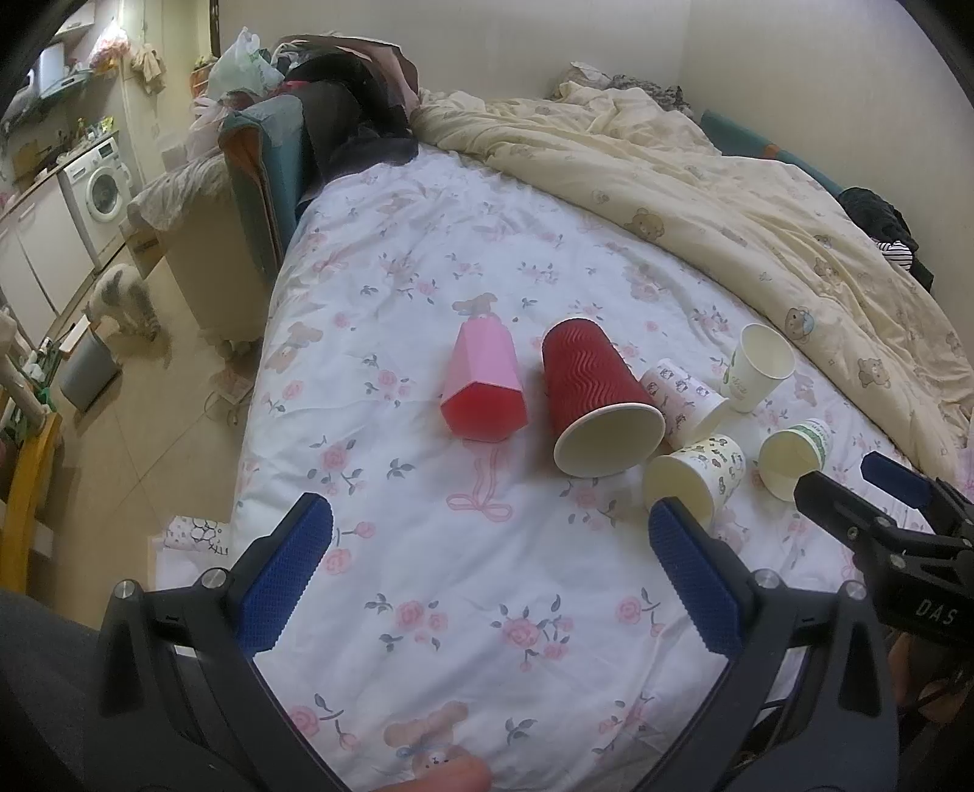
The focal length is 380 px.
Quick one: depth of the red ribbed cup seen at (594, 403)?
24.5 centimetres

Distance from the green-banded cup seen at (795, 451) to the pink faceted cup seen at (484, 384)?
29.2 centimetres

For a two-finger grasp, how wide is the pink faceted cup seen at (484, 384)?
5.7 centimetres

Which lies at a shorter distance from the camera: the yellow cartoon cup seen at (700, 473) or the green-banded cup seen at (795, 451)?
the yellow cartoon cup

